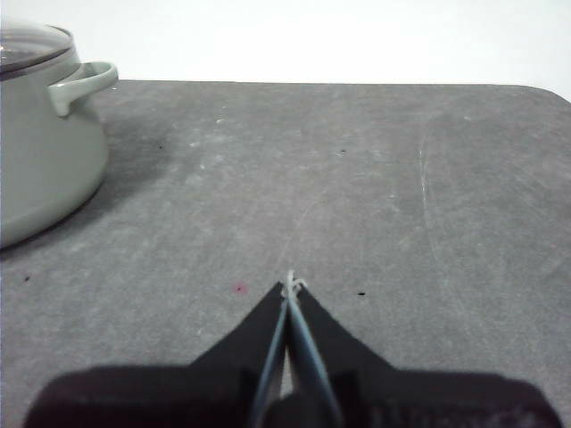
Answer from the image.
Question: Check which of pixel x=71, y=18 and pixel x=337, y=217 is farther from the camera.
(A) pixel x=71, y=18
(B) pixel x=337, y=217
Answer: (A) pixel x=71, y=18

Question: Check which of pixel x=6, y=279 and pixel x=373, y=347 is farther from the camera.
(A) pixel x=373, y=347
(B) pixel x=6, y=279
Answer: (B) pixel x=6, y=279

Question: Check which of pixel x=134, y=132 and pixel x=493, y=100 is farther from the camera.
(A) pixel x=493, y=100
(B) pixel x=134, y=132
Answer: (A) pixel x=493, y=100

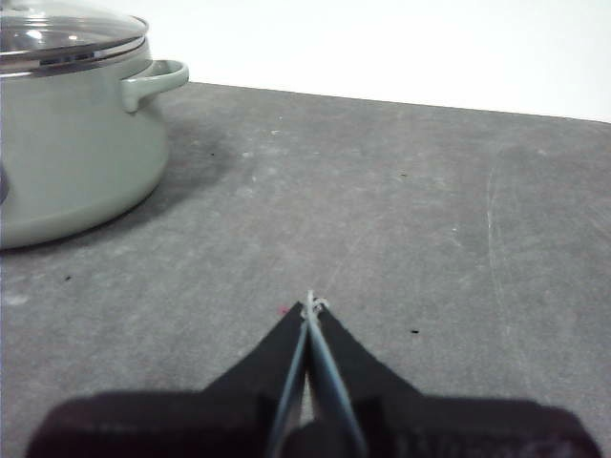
Question: Check which of pixel x=147, y=51 and pixel x=421, y=28 is farther from the camera.
(A) pixel x=421, y=28
(B) pixel x=147, y=51
Answer: (A) pixel x=421, y=28

Question: Check which of pixel x=92, y=387 and pixel x=408, y=213 is farther from the camera.
(A) pixel x=408, y=213
(B) pixel x=92, y=387
Answer: (A) pixel x=408, y=213

Question: Check which of pixel x=367, y=111 and pixel x=152, y=322 is farther from the camera.
(A) pixel x=152, y=322
(B) pixel x=367, y=111
Answer: (B) pixel x=367, y=111

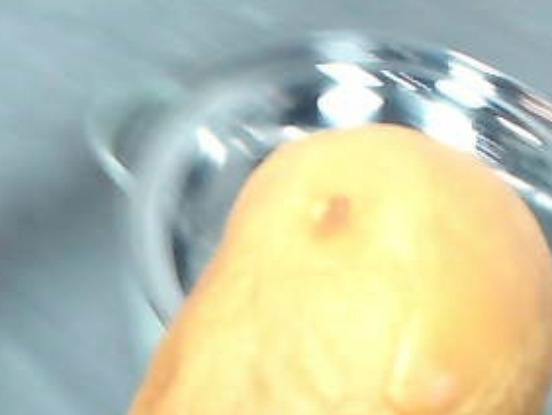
Question: Check which of pixel x=392, y=408 and pixel x=102, y=57 is farther from the camera.
(A) pixel x=392, y=408
(B) pixel x=102, y=57
Answer: (B) pixel x=102, y=57

Question: Check which of pixel x=462, y=94 and pixel x=138, y=53 is farther from the camera.
(A) pixel x=462, y=94
(B) pixel x=138, y=53
Answer: (B) pixel x=138, y=53

Question: Check which of pixel x=445, y=259 and pixel x=87, y=361 is farther from the camera.
(A) pixel x=87, y=361
(B) pixel x=445, y=259
Answer: (A) pixel x=87, y=361

